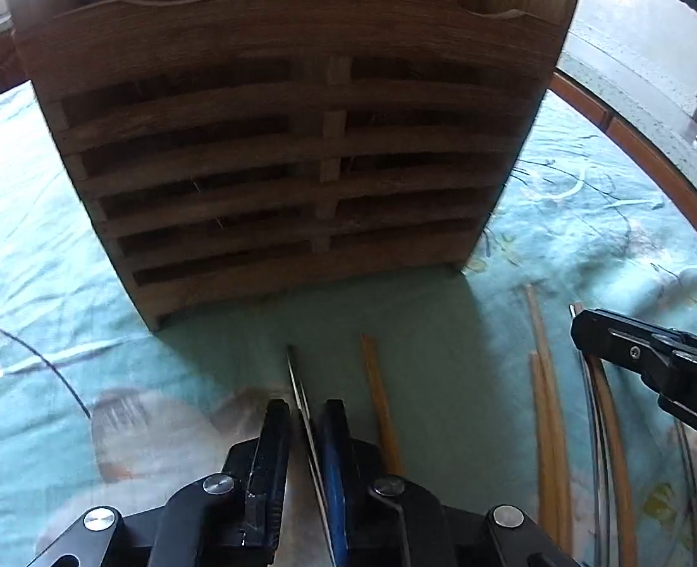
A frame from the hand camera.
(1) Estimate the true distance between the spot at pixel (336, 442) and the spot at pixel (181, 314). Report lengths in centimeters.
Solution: Estimated: 8 cm.
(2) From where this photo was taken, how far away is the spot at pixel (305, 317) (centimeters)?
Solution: I'd say 15 cm.
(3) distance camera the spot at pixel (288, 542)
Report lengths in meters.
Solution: Somewhere near 0.10 m.
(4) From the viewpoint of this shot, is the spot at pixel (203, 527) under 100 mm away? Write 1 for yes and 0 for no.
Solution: 1
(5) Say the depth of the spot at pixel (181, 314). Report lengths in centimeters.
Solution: That's 14 cm.
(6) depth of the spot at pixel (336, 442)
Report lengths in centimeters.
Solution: Estimated at 10 cm.
